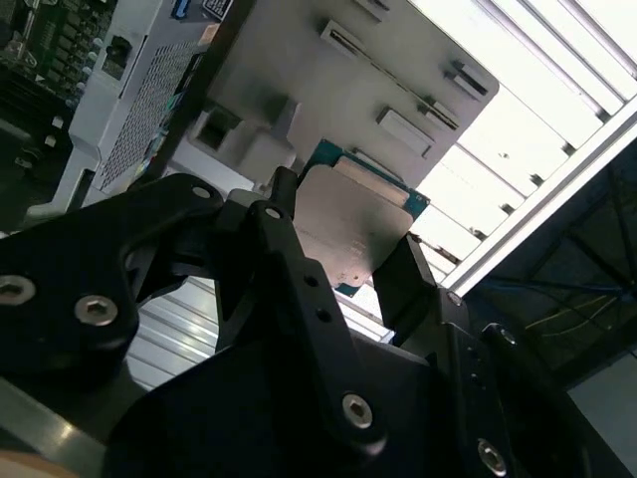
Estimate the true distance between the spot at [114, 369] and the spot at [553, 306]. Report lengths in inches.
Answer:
67.6 inches
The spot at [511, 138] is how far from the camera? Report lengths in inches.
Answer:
15.0 inches
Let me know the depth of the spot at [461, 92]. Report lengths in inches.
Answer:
13.9 inches
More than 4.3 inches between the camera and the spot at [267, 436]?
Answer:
nope
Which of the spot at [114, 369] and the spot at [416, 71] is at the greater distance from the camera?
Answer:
the spot at [416, 71]
